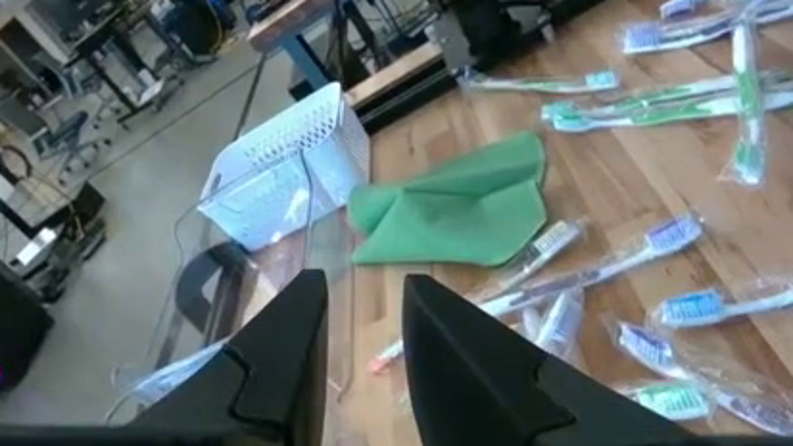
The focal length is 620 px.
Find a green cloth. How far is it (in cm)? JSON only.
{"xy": [461, 216], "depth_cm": 53.9}
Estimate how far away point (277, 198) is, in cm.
70.5
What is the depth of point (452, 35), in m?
0.81
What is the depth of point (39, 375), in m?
3.36
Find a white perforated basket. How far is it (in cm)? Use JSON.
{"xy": [329, 152], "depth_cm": 66.8}
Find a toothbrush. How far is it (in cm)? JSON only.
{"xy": [696, 310], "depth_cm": 35.1}
